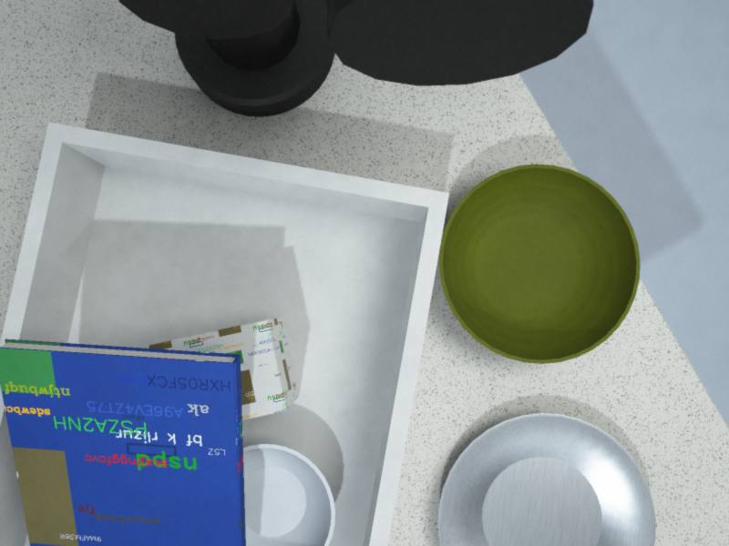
Comparing how far the bowl located at (x=539, y=264) and point (x=395, y=3) are from the camera, the farther is the bowl located at (x=539, y=264).
The camera is separated from point (x=251, y=482) by 0.489 m.
From the lens, point (x=390, y=493) is about 0.421 m away.
By my estimate, point (x=676, y=406) is 0.497 m from the camera.
The 3D distance between point (x=273, y=242) and the bowl located at (x=539, y=264) comes to 0.225 m.
In this image, the depth of point (x=169, y=466) is roughly 0.404 m.
The camera is separated from point (x=395, y=304) by 0.501 m.
The distance between the lens and point (x=273, y=242) is 0.506 m.
